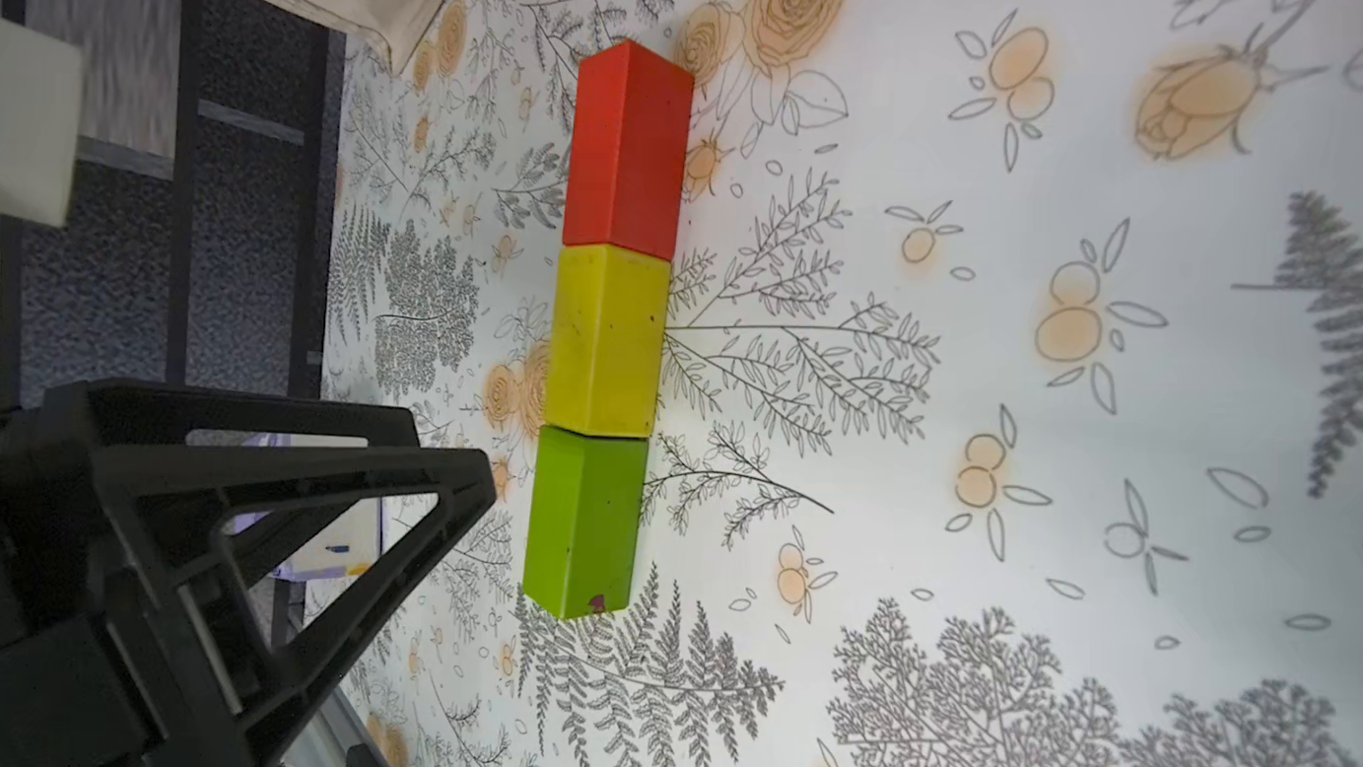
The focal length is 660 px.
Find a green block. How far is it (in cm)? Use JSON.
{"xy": [590, 471], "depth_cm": 23.0}
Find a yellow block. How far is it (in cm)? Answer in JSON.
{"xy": [610, 282], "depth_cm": 22.1}
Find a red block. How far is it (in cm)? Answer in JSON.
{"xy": [630, 93], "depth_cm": 21.4}
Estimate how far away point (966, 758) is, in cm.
15.9
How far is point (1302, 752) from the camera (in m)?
0.116
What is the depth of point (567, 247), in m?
0.233
